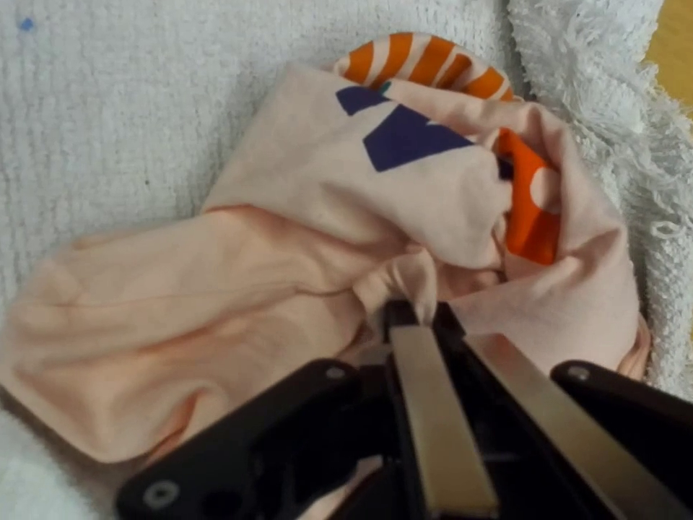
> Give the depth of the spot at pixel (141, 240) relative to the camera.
around 16.1 cm
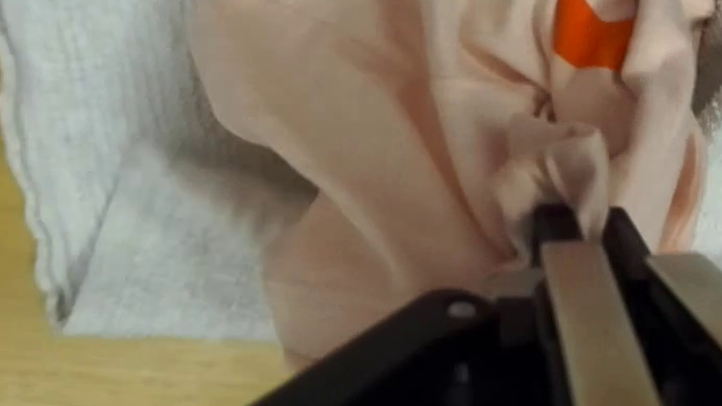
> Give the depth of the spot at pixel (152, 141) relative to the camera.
around 29.6 cm
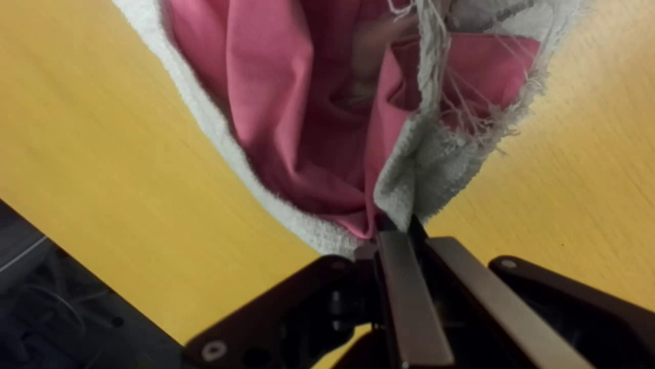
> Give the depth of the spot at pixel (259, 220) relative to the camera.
around 41.8 cm
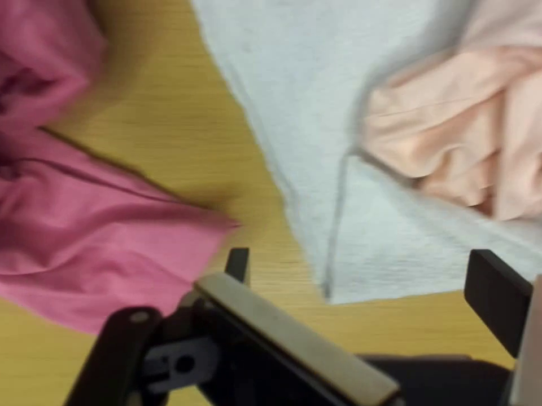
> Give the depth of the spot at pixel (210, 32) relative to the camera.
around 26.9 cm
